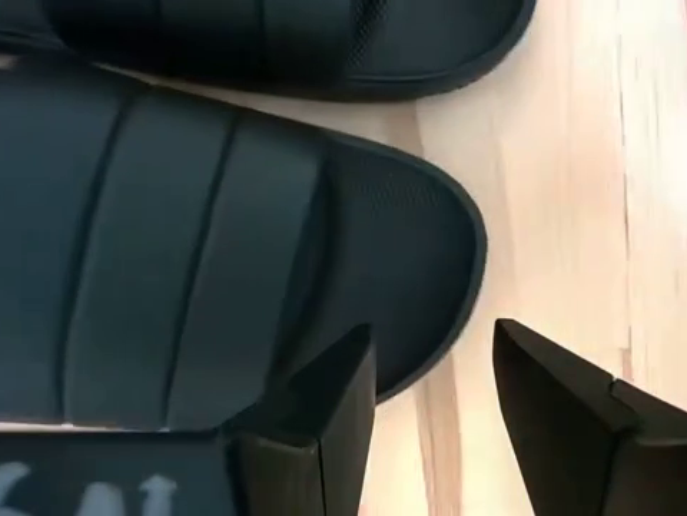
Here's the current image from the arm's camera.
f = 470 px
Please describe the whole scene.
Two black slide slippers with wide, ridged straps lie side by side on a pale wooden surface. The open black jaws of a gripper reach in from the bottom of the view, close to the toe of one slipper. Part of a dark item with pale markings shows in the bottom left corner.
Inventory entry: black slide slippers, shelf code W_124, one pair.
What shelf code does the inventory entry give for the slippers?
W_124
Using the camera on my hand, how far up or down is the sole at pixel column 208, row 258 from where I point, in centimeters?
Up: 0.9 centimeters
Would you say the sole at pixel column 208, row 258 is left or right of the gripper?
Left
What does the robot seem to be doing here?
It seems to be reaching towards a black slipper, perhaps to pick it up or move it.
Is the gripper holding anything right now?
No, its jaws are open and empty.
